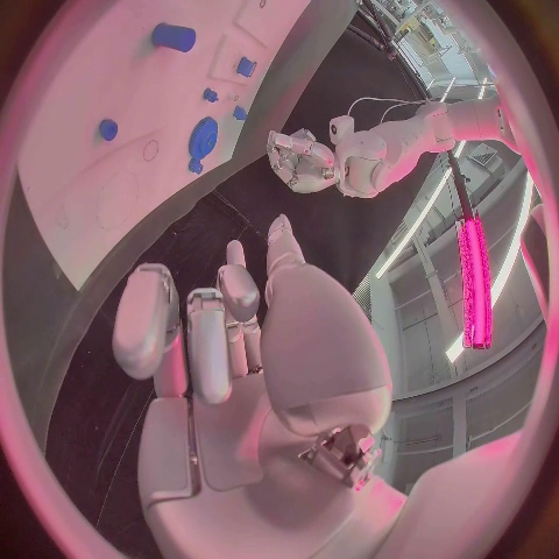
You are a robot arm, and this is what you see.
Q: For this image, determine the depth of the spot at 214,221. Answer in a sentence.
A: The depth of the spot at 214,221 is 89.3 centimeters.
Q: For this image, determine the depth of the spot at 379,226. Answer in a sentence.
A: The depth of the spot at 379,226 is 104.1 centimeters.
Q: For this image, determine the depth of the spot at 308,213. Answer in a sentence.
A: The depth of the spot at 308,213 is 103.5 centimeters.
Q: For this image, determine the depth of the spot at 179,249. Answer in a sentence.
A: The depth of the spot at 179,249 is 74.0 centimeters.
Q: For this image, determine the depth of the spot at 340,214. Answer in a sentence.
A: The depth of the spot at 340,214 is 102.3 centimeters.
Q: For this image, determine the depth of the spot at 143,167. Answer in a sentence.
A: The depth of the spot at 143,167 is 13.7 centimeters.
